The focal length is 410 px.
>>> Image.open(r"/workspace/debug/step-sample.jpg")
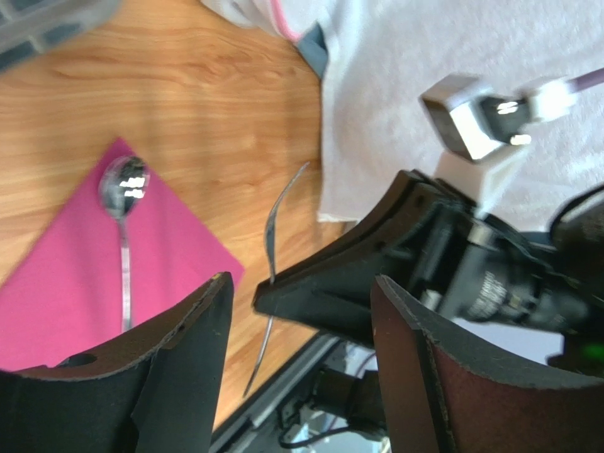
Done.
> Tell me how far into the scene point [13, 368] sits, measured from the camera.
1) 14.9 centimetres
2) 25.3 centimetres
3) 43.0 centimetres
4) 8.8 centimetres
2
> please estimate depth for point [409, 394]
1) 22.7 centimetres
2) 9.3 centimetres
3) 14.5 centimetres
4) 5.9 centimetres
2
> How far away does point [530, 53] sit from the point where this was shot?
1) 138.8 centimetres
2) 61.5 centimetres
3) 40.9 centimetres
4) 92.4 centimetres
3
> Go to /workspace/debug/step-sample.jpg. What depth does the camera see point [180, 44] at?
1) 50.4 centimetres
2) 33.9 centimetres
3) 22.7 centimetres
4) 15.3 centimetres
2
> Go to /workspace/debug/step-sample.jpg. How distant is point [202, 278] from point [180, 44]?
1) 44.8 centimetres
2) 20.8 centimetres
2
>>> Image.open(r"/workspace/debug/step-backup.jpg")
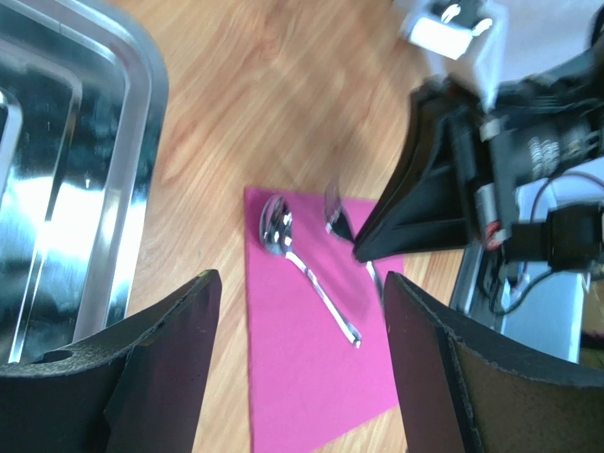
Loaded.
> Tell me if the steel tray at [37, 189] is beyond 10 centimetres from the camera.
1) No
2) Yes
2
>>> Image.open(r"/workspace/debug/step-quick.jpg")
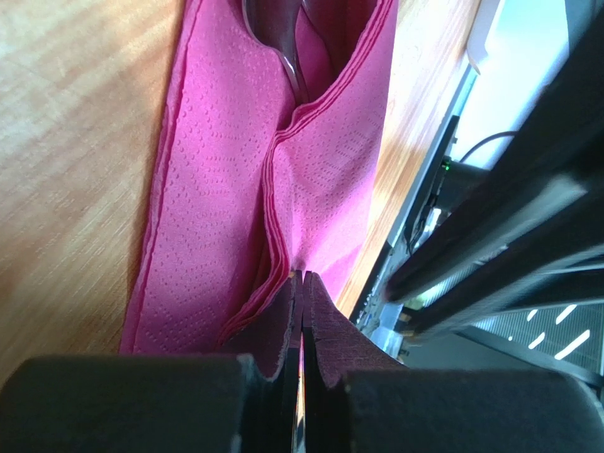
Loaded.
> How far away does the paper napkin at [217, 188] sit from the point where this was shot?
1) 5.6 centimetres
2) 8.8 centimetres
2
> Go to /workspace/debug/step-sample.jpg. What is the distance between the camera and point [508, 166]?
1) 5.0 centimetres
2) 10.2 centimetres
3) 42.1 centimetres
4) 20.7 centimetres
4
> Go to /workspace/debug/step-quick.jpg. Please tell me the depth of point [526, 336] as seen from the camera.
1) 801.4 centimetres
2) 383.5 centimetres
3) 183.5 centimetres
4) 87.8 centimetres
2
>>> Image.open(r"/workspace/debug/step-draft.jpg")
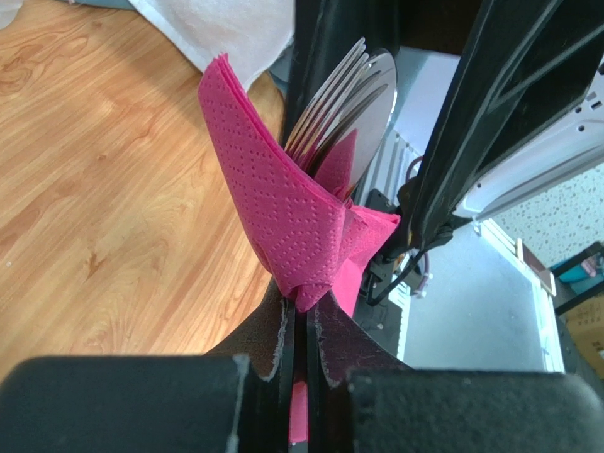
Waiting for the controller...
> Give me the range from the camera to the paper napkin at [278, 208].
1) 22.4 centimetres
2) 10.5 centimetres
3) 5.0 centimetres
2
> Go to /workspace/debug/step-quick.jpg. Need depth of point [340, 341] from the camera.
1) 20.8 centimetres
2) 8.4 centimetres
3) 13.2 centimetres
2
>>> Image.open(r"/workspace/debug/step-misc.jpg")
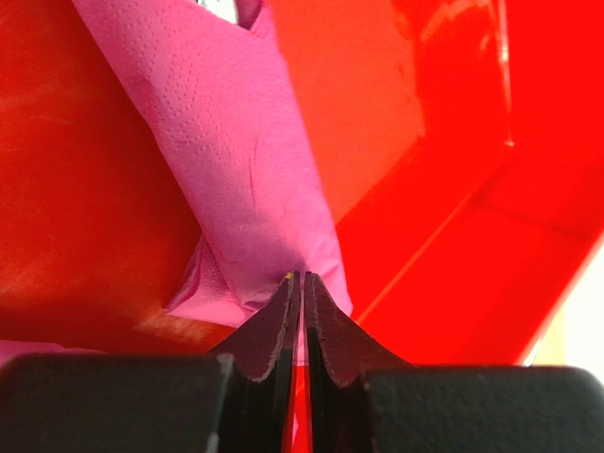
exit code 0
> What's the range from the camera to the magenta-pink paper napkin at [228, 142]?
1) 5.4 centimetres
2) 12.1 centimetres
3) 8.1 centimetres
2
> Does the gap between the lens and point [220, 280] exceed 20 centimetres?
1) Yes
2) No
2
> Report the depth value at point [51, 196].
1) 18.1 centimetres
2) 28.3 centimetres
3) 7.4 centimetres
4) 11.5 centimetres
4
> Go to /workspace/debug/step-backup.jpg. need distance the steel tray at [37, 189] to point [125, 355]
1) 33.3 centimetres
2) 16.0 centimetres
2
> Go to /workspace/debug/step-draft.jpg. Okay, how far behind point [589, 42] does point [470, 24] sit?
2.4 centimetres.
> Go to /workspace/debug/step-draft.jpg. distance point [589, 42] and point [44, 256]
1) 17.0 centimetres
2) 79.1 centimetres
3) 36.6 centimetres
3
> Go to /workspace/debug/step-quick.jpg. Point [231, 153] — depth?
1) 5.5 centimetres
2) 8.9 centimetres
2
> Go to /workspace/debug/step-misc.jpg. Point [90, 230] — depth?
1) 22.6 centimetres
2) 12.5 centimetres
2
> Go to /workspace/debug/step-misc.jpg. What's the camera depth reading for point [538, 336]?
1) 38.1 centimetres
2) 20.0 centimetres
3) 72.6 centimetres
2
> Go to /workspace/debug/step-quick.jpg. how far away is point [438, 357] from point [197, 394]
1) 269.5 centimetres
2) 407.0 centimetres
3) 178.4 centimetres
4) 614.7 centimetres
2
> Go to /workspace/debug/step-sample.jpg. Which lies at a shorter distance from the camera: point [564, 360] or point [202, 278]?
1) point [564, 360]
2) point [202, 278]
1
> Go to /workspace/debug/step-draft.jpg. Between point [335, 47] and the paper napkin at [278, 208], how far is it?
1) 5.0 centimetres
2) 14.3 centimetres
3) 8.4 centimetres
1
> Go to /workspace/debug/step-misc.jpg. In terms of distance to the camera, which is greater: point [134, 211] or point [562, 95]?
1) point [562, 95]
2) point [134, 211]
1
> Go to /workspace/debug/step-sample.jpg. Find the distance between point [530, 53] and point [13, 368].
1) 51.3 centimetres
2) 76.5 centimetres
1
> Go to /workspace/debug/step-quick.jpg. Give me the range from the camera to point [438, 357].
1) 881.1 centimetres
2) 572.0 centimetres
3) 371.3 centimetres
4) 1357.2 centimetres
3
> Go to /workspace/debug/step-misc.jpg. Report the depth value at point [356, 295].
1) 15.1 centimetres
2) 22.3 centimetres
2
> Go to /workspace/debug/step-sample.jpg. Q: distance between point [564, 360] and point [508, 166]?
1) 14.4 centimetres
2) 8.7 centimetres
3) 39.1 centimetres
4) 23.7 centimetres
1
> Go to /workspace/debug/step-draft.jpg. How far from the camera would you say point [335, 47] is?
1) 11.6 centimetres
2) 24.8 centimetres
1
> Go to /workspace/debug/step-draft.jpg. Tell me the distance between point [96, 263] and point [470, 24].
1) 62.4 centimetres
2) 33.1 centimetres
2
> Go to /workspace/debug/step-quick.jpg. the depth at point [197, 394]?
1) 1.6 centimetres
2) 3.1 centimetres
2
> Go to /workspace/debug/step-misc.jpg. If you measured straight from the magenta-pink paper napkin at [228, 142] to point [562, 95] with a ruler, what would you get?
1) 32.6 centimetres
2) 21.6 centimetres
2
